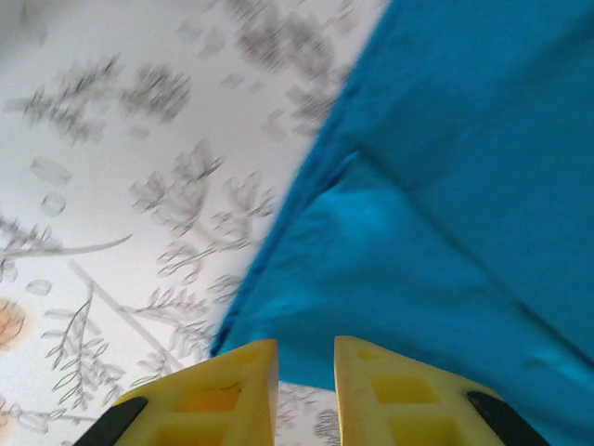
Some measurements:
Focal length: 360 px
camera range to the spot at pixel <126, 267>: 135 mm
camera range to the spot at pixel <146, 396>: 65 mm
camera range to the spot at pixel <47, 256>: 126 mm
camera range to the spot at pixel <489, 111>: 174 mm
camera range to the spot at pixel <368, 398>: 63 mm
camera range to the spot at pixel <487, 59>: 168 mm
